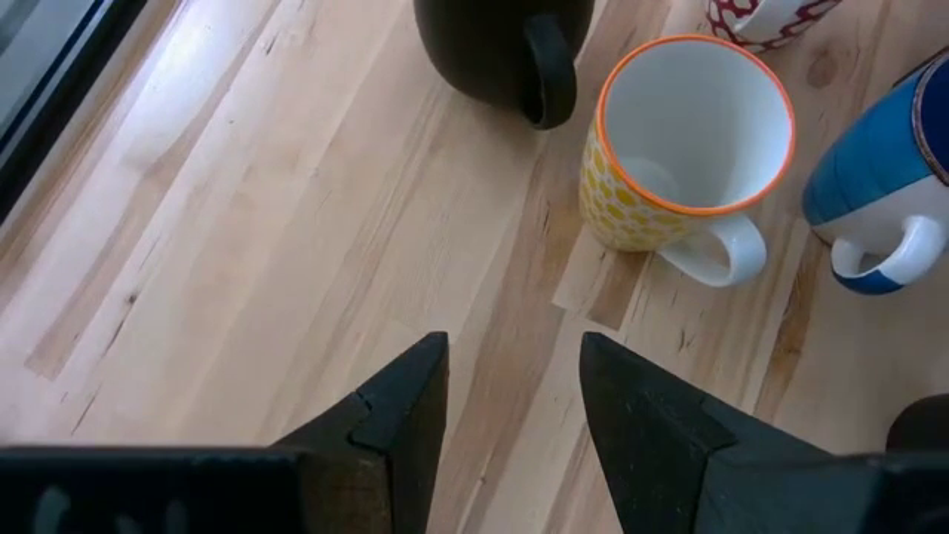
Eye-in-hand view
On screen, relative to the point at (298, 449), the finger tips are higher.
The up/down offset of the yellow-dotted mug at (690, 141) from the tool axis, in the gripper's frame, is 0.03 m up.
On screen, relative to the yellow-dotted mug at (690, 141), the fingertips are lower.
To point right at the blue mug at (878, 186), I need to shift 0.18 m right and 0.02 m up.
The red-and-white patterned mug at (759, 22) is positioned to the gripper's right.
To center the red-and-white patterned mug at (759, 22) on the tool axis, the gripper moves 0.15 m right and 0.10 m up.
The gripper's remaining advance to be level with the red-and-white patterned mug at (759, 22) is 0.21 m.
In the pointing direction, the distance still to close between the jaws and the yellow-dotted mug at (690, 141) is 0.18 m.
